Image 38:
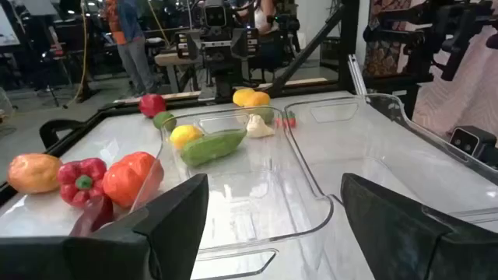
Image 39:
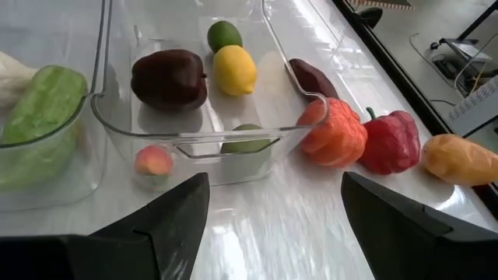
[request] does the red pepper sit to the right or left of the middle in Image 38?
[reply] Left
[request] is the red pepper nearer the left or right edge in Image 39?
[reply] Right
